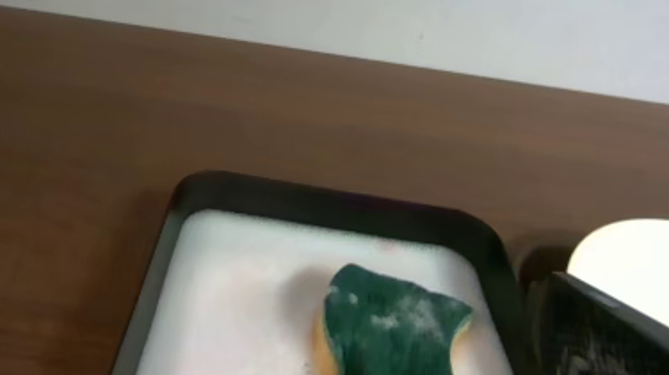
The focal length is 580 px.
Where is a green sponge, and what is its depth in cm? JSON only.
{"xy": [386, 327], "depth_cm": 26.4}
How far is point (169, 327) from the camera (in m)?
0.279
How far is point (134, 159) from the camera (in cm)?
40.4
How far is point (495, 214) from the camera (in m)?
0.392
